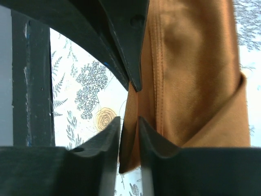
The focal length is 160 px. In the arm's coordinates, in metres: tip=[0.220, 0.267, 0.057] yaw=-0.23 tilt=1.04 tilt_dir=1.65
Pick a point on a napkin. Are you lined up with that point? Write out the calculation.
Napkin: at (191, 73)
Spot straight below the gripper: (129, 120)
Gap right in the image ~ 0.052 m
Gap up in the image ~ 0.047 m
Image right, in the arm's axes = (cos(yaw), sin(yaw)) = (cos(-0.23), sin(-0.23)) = (0.974, -0.228)
Image up, in the arm's axes = (-sin(yaw), cos(yaw)) = (0.228, 0.974)
Move = gap right * image right + gap up * image up = 0.052 * (0.974, -0.228) + 0.047 * (0.228, 0.974) = (0.061, 0.034) m
New position = tip + move = (0.220, 0.267) + (0.061, 0.034) = (0.281, 0.301) m
Length of the move = sqrt(0.061**2 + 0.034**2) = 0.070 m
Lined up (within 0.02 m)? 0.070 >= 0.02, so no
